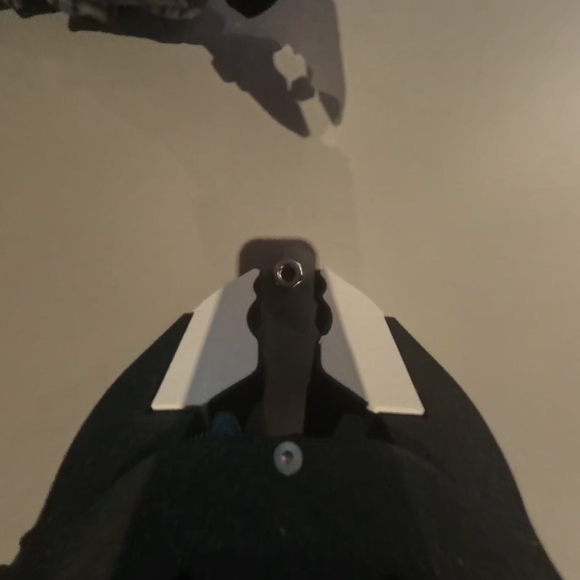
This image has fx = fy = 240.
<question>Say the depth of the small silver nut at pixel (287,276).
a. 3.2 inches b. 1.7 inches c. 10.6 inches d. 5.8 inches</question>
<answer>d</answer>
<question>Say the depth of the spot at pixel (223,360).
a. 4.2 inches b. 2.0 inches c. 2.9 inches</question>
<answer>c</answer>
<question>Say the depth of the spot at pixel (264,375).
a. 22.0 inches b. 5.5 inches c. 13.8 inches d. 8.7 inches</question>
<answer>b</answer>
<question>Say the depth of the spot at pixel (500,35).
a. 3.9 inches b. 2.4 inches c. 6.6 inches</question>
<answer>c</answer>
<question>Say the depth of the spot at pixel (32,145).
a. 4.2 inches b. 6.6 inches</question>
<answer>b</answer>
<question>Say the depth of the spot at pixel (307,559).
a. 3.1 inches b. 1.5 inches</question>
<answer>b</answer>
